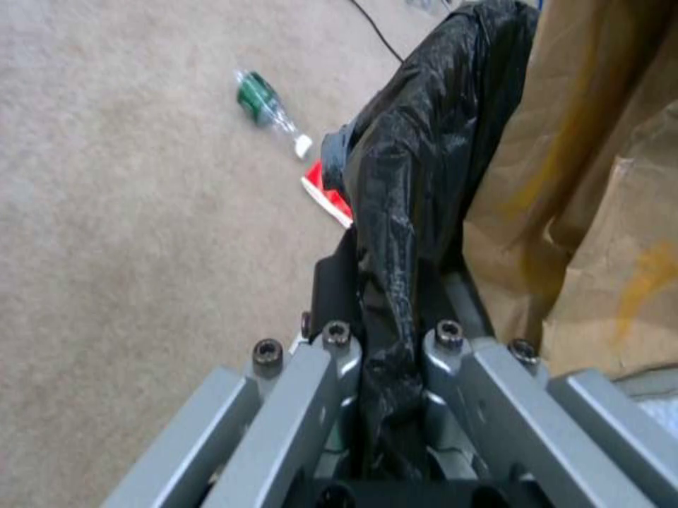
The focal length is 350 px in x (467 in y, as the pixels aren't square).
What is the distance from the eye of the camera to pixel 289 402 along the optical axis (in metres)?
0.073

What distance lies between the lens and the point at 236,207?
1.786ft

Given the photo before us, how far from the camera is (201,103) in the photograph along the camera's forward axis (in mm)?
635

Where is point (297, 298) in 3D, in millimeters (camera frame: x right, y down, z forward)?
(-60, 48, 500)

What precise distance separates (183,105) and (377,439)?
2.133ft

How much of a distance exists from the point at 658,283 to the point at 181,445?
0.180 m

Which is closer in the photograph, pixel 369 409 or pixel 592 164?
pixel 369 409

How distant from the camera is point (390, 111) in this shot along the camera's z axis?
117 mm

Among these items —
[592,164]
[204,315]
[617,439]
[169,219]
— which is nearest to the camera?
[617,439]

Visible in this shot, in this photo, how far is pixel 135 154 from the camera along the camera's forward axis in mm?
529

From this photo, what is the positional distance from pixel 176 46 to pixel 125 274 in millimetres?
427

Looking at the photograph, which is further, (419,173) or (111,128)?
(111,128)

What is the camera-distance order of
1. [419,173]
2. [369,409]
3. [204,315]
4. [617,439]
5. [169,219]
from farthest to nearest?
[169,219] → [204,315] → [419,173] → [369,409] → [617,439]

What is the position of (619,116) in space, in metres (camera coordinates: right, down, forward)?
(0.118, -0.044, 0.144)

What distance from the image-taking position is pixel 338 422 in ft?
0.296

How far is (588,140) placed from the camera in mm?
149

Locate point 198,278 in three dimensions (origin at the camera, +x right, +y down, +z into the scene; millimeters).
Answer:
(-190, 24, 465)

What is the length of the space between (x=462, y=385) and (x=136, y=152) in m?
0.582

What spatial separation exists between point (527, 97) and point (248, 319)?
15.51 inches

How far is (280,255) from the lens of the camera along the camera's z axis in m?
0.528

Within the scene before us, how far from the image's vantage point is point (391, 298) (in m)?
0.096

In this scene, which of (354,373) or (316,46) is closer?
(354,373)

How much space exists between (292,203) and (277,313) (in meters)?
0.169
